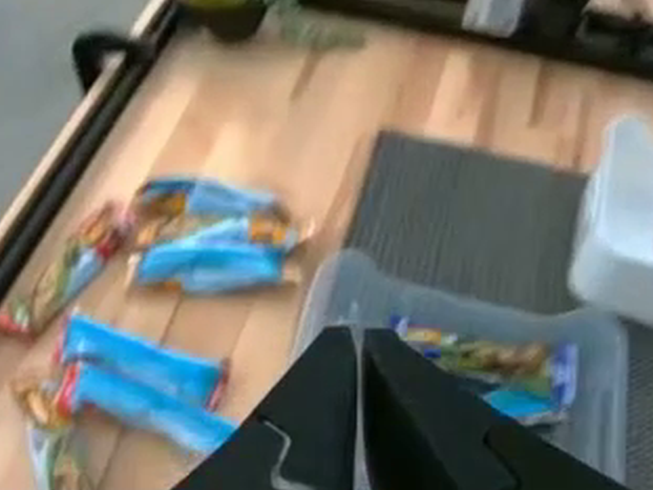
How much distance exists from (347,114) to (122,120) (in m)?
0.207

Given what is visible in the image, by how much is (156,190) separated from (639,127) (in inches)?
15.14

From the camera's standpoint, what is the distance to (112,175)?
582mm

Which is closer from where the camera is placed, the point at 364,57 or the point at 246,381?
the point at 246,381

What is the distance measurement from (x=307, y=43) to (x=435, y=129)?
163 mm

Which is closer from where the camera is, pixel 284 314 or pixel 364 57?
pixel 284 314

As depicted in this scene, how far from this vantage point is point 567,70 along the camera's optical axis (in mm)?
673

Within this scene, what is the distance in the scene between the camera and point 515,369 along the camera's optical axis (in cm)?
46.1

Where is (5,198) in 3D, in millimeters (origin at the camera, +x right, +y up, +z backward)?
(-764, 110, -1577)

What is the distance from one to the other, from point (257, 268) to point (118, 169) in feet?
0.561

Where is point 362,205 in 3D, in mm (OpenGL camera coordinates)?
(29, 34, -574)

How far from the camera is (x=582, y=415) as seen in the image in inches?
17.59

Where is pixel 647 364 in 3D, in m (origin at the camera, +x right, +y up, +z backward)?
(0.234, -0.087, -0.506)

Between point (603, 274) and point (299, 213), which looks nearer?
point (603, 274)

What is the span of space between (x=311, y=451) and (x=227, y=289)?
0.458m

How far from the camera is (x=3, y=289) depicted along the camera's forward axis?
510mm

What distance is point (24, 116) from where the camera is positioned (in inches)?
67.84

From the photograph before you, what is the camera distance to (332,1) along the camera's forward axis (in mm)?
699

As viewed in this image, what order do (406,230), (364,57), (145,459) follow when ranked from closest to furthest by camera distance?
(145,459) → (406,230) → (364,57)

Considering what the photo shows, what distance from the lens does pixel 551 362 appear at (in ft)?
1.527

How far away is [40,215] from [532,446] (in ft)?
1.770

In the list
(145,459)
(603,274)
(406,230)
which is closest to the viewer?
(145,459)

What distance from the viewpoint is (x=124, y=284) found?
523 millimetres
